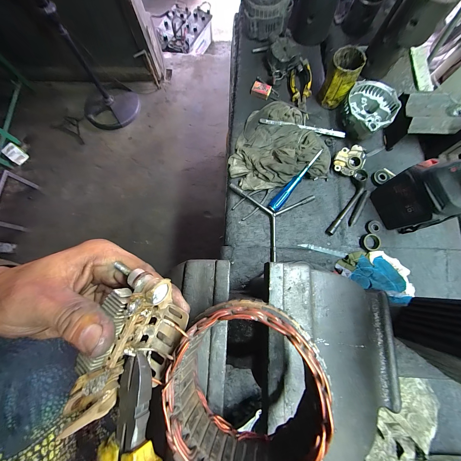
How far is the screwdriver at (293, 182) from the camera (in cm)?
50.1
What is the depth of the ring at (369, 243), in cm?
47.7
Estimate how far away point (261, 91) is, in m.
0.586
